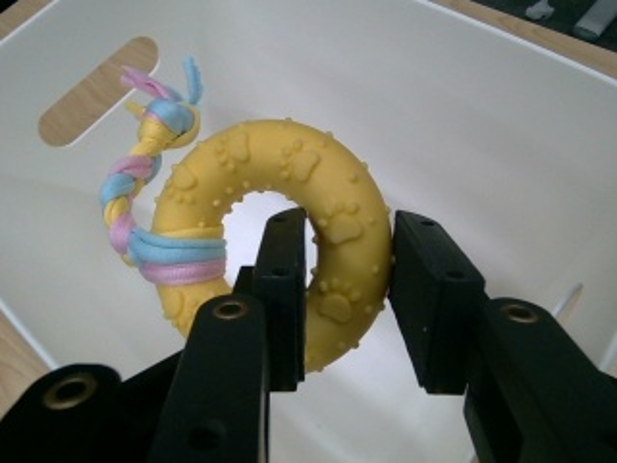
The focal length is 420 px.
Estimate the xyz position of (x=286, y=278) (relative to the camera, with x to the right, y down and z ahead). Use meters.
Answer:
(-0.004, 0.009, 0.076)

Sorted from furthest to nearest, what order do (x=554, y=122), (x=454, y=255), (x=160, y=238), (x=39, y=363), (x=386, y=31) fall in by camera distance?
(x=39, y=363) → (x=386, y=31) → (x=554, y=122) → (x=160, y=238) → (x=454, y=255)

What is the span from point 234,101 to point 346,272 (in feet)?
0.777

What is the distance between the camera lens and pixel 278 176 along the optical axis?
0.102m

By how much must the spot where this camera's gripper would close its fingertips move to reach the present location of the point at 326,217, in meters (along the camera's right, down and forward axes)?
(-0.006, -0.010, -0.014)

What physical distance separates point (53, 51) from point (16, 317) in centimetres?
14.2

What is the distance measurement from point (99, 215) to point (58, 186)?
33 millimetres

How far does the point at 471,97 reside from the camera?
0.612 ft

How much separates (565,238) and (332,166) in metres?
0.147

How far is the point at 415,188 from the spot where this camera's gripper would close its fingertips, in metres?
0.160

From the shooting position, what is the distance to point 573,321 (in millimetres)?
140

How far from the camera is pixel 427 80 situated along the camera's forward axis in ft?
0.644

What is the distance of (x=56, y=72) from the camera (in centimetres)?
21.2

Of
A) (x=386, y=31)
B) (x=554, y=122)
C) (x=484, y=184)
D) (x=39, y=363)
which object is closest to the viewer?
(x=554, y=122)

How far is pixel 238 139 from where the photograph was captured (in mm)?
102

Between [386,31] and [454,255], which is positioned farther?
[386,31]

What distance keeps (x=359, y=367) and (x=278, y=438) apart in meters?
0.062

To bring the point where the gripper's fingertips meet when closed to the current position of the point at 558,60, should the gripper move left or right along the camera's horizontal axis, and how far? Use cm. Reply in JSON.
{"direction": "right", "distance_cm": 7.9}

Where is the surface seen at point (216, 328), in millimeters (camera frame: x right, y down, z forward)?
(-15, 15, 67)

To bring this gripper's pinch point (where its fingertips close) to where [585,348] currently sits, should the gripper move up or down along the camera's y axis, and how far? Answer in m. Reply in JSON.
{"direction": "down", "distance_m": 0.027}

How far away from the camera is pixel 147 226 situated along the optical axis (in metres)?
0.299

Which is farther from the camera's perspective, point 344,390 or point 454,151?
point 344,390

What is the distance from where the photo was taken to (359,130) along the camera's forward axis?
259 mm

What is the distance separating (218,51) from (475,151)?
17.1 cm

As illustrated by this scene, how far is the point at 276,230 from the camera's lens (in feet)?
0.308

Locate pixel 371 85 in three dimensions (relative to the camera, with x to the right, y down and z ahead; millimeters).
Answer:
(34, -78, 225)
